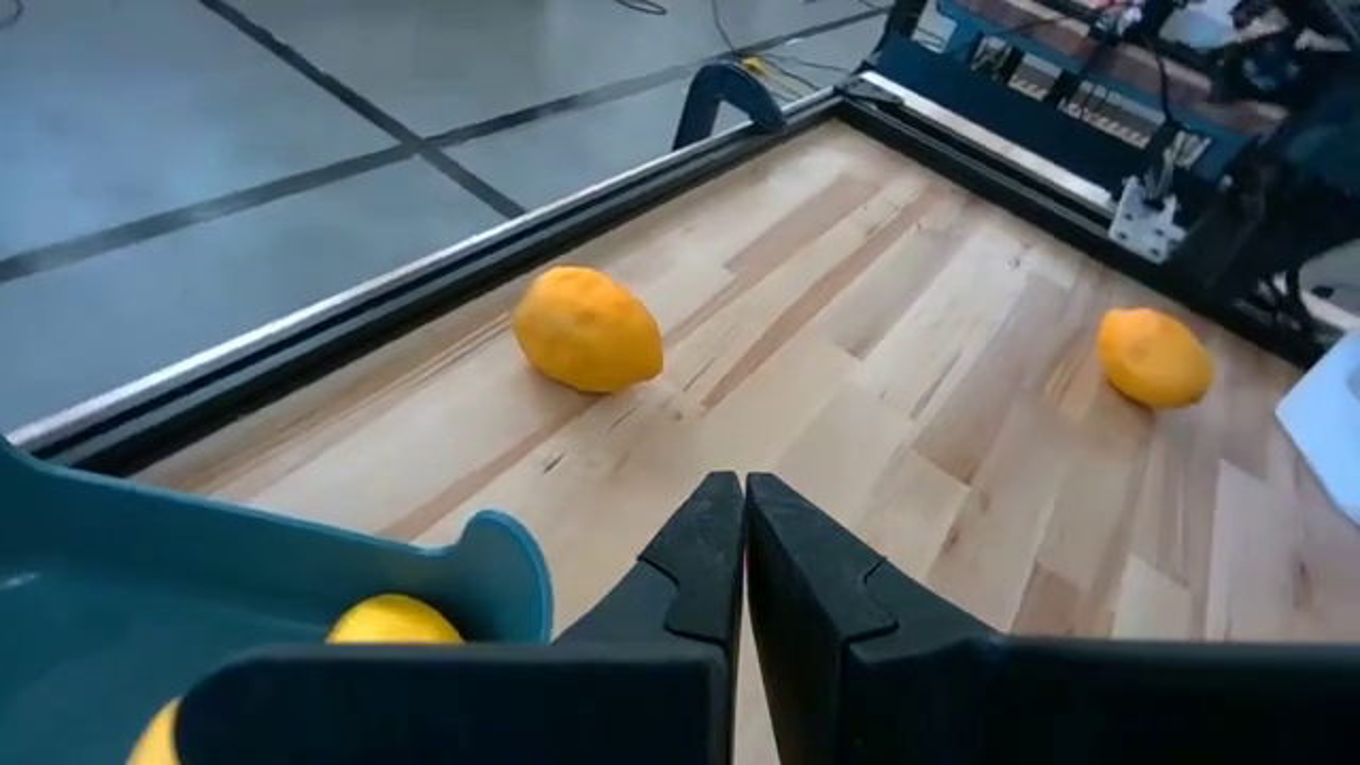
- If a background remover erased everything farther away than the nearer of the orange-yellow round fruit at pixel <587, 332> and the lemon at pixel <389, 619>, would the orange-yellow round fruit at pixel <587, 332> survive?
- no
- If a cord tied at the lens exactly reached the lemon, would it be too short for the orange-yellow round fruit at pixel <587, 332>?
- yes
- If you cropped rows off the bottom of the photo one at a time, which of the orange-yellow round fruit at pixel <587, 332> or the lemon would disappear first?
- the lemon
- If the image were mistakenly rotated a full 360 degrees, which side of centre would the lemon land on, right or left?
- left
